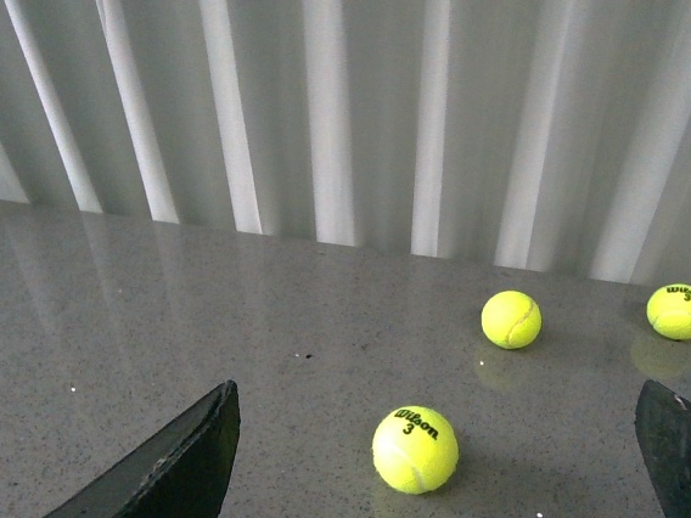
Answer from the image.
How wide is the tennis ball at x=415, y=443, for grasping purposes? Give it in inches.
Roughly 2.6 in.
What depth would a depth sensor at the camera report for the tennis ball at x=415, y=443? Give it in inches.
Roughly 14.2 in.
